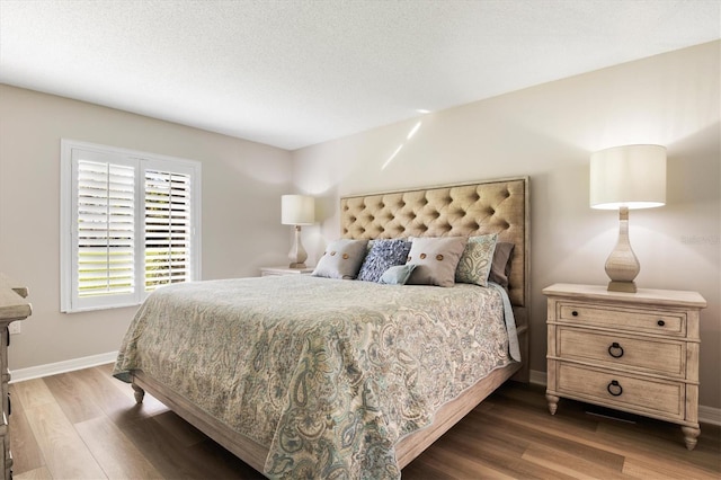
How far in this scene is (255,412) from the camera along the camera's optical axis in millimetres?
1472

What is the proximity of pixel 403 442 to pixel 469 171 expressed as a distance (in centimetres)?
235

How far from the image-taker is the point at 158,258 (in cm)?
364

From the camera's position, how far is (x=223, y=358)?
1689 millimetres

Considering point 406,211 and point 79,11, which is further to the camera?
point 406,211

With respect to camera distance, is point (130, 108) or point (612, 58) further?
point (130, 108)

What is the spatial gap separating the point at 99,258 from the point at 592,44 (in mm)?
4094

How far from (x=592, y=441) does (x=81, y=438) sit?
2.75m

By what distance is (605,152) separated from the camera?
223 centimetres

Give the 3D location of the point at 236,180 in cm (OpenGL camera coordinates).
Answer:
(-145, 69, -431)

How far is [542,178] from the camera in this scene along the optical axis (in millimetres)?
2844

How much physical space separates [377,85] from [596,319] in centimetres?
219

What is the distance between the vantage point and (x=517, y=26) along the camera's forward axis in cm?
210

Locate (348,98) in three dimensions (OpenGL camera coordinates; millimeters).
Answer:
(-100, 1199, -3145)

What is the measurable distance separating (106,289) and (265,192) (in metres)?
1.99

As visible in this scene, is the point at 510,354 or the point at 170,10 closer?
the point at 170,10

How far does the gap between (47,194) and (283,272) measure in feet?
6.94

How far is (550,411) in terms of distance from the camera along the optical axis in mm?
2316

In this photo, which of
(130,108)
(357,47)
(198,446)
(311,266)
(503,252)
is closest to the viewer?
(198,446)

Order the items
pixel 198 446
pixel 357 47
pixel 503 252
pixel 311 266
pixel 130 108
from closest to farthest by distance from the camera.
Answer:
pixel 198 446 → pixel 357 47 → pixel 503 252 → pixel 130 108 → pixel 311 266

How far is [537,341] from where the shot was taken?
2826 millimetres

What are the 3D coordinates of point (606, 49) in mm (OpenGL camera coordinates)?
(1550, 1203, -2336)

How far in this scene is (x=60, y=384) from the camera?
2793mm
